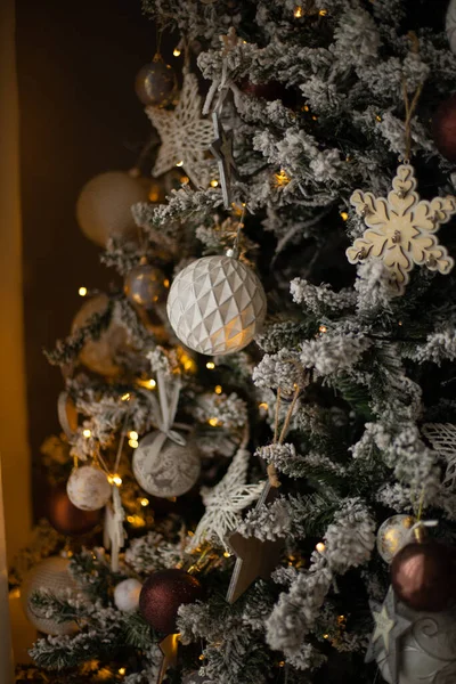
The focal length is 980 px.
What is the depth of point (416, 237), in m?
0.721
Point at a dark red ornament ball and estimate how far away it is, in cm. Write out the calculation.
Pixel: (167, 597)
Endpoints: (146, 621), (187, 572)
Size in the image = √((187 − 146)² + (621 − 572)²) = 64 px
Actual size ≈ 5.3 cm
Distance from the camera = focal length × actual size ÷ size in the image = 980 × 5.3 ÷ 64 = 81.2 cm
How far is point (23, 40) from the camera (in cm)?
101.2
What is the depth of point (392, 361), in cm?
74.4
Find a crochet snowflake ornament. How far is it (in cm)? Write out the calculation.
Pixel: (184, 135)
Endpoints: (185, 72), (197, 186)
Size in the image = √((197 − 185)² + (186 − 72)²) = 115 px
Actual size ≈ 10.7 cm
Distance from the camera = focal length × actual size ÷ size in the image = 980 × 10.7 ÷ 115 = 91.2 cm
